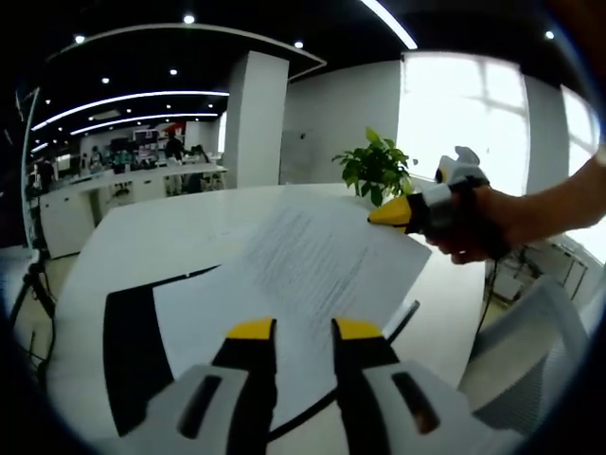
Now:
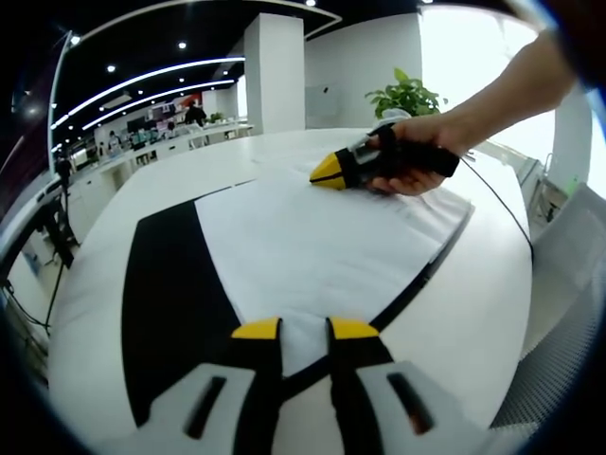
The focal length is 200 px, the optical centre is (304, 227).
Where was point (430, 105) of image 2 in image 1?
[399, 168]
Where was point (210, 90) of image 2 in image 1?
[194, 121]
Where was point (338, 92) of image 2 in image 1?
[314, 140]
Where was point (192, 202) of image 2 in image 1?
[152, 288]
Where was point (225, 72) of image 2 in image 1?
[210, 105]
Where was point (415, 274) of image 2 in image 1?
[322, 394]
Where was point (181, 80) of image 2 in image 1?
[168, 106]
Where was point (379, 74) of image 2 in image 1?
[354, 124]
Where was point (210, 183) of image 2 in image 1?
[170, 263]
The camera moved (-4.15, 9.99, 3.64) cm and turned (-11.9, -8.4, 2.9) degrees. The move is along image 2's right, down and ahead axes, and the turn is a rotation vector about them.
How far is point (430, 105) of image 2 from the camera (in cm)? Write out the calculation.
In image 1: (399, 168)
Lens distortion: too large to triangulate
Depth ~ 64.8 cm
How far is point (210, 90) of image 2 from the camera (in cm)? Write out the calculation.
In image 1: (194, 121)
Lens distortion: too large to triangulate
Depth ~ 501.4 cm
